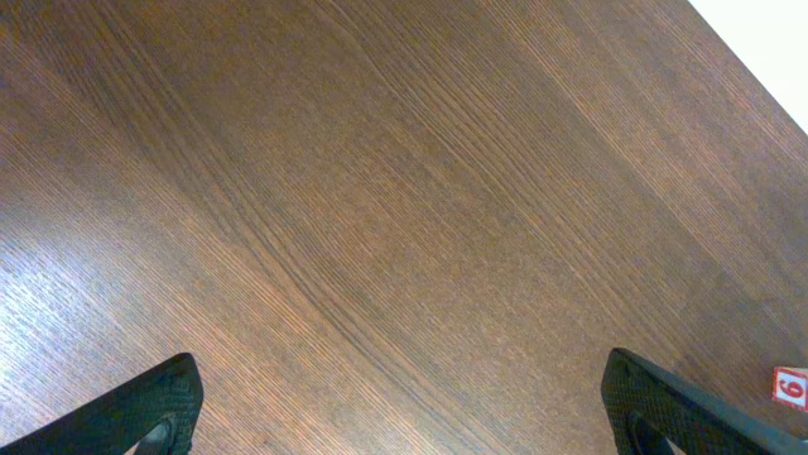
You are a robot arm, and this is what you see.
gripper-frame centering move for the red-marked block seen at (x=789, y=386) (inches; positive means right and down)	12.9, 7.9
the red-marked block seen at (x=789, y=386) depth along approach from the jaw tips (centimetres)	18.3
